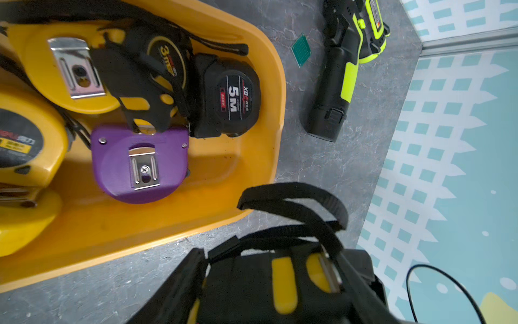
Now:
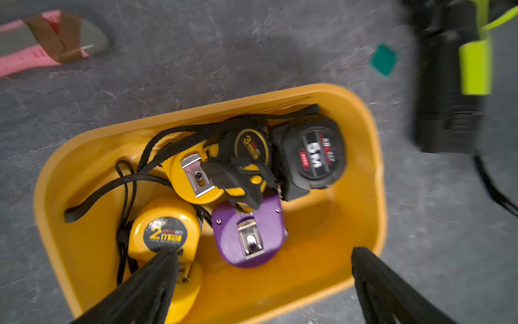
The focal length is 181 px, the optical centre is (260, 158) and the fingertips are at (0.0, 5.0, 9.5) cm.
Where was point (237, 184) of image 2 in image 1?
[141, 93]
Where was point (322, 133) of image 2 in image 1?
[244, 81]
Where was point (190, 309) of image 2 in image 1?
[32, 241]
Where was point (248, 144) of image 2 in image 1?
[165, 56]
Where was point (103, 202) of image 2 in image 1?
out of view
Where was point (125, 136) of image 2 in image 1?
out of view
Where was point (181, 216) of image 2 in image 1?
[37, 117]
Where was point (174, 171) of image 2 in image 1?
[34, 51]
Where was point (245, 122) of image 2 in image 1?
[167, 27]
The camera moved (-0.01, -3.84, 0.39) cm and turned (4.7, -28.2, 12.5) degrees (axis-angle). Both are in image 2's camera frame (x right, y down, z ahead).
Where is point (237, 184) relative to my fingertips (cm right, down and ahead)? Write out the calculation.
Match in image 1: (141, 93)
Lens distortion: small, but non-square pixels can throw off triangulation
Depth by eye ≈ 14.2 cm
Right of the camera = (x - centre x) · depth / focal length = (237 - 260) · 14.2 / 181 = -1.8 cm
Down from the camera = (y - centre y) · depth / focal length = (184 - 158) · 14.2 / 181 = 2.0 cm
From the fingertips = (right, down, depth) - fingertips = (-1.8, 2.0, 14.2) - (0.0, 5.0, 9.5) = (-1.8, -3.0, 4.7) cm
Would the fingertips close on that exact spot? no
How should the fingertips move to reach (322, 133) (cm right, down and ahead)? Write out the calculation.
Match in image 1: (244, 81)
Lens distortion: small
Without the rotation = (244, 81) rotated by (-4.7, 28.2, -12.5) degrees = (320, 90)
Parallax in y = 90 - 133 = -43 px
Pixels from centre = 90 - 158 = -68 px
Depth = (focal length · move down - pixels from centre · move ahead) / parallax = (181 · (-3.84) - (-68) · 0.39) / (-43) = (-695.04 - (-26.52)) / (-43) = -668.52 / (-43) = 15.5 cm
Right of the camera ≈ 5.4 cm
Down from the camera ≈ -2.0 cm
From the fingertips = (right, down, depth) - fingertips = (5.4, -2.0, 15.5) - (0.0, 5.0, 9.5) = (5.4, -7.0, 6.0) cm
Would the fingertips close on that exact spot? no
